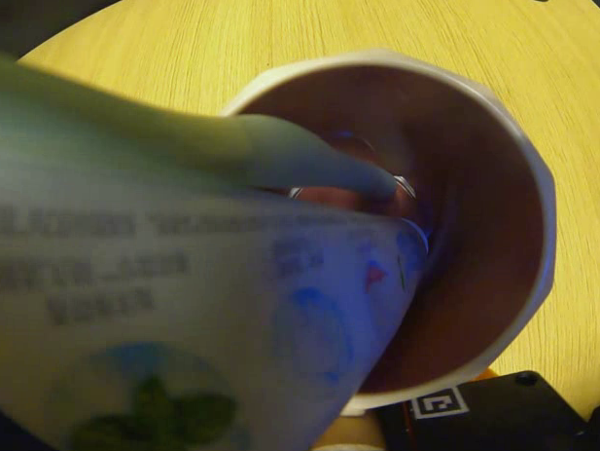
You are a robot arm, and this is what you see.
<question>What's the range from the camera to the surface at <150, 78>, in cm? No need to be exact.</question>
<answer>29cm</answer>
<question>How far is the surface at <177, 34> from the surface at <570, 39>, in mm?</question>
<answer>476mm</answer>
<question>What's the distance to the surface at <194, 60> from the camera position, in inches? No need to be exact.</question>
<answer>11in</answer>
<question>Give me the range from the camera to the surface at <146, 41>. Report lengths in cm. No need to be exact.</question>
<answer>29cm</answer>
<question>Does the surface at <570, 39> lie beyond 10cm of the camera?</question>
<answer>Yes</answer>
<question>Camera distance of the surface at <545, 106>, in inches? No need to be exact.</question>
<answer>8in</answer>
